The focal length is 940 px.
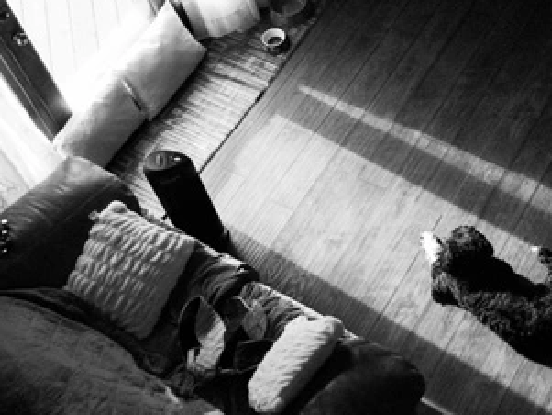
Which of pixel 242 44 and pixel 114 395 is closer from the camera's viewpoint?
pixel 114 395

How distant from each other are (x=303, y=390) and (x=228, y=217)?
1188 mm

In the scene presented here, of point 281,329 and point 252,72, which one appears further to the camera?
point 252,72

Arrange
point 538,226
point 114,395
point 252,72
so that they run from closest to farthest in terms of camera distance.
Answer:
point 114,395 < point 538,226 < point 252,72

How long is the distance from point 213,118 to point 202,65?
33cm

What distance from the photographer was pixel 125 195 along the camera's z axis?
3.42 meters

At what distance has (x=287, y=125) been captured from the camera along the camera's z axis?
4.02m

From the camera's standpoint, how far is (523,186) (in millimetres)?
3619

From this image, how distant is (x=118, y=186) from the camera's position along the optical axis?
3.41 metres

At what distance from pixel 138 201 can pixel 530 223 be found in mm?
1522

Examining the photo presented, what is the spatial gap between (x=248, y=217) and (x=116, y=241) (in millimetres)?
706

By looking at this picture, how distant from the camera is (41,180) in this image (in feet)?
12.0

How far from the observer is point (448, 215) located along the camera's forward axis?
3607mm

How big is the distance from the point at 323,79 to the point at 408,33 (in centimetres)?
45

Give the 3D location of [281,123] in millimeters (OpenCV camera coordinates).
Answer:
(26, -358, 4034)

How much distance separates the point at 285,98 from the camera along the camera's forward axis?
162 inches

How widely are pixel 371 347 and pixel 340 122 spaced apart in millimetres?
1417

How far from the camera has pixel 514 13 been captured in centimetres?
412

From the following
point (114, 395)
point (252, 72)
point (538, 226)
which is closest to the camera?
point (114, 395)

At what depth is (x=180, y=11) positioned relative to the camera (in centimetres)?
431

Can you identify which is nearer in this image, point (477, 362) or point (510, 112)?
point (477, 362)

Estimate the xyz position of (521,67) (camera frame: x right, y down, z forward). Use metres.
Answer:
(1.06, -0.61, 3.95)

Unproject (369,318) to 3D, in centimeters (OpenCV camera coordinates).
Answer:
(34, 40, 343)
